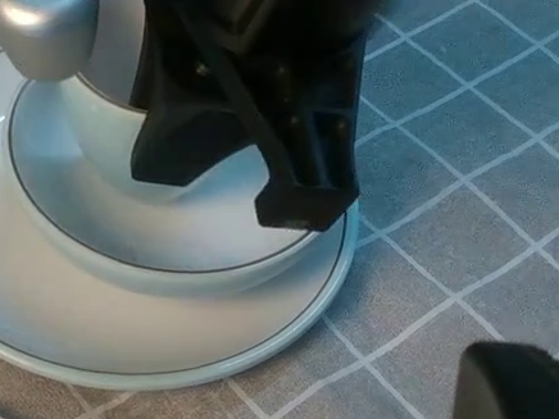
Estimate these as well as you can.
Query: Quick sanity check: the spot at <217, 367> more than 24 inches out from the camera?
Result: No.
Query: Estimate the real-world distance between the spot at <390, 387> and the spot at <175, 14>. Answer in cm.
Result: 18.2 centimetres.
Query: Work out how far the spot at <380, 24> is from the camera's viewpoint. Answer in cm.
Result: 56.7 centimetres.
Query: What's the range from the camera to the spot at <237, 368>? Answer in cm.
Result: 41.5 centimetres.
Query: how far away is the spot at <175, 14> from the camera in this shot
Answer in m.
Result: 0.321 metres.
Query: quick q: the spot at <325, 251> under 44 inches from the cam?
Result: Yes.
